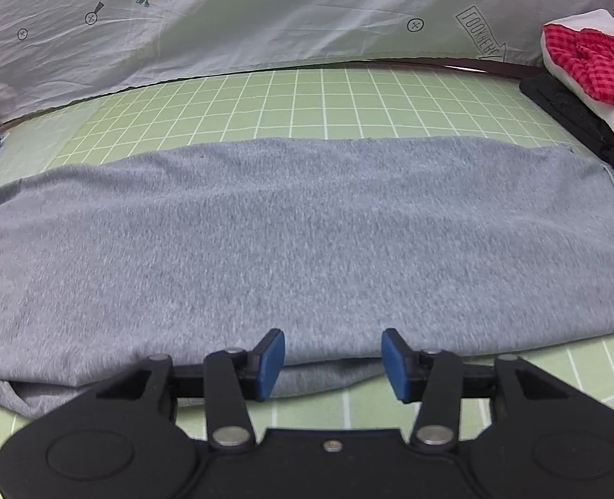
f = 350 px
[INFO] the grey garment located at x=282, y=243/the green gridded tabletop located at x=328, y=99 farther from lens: The green gridded tabletop.
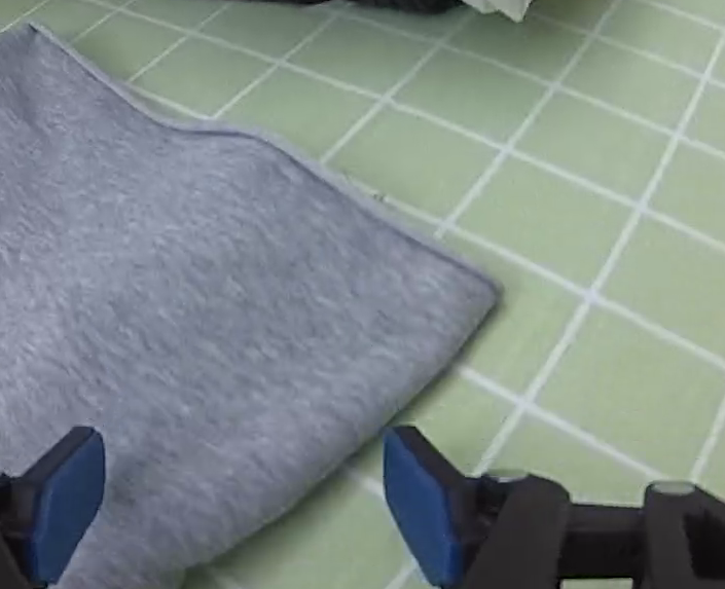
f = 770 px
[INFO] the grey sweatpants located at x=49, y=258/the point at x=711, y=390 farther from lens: The grey sweatpants located at x=49, y=258.
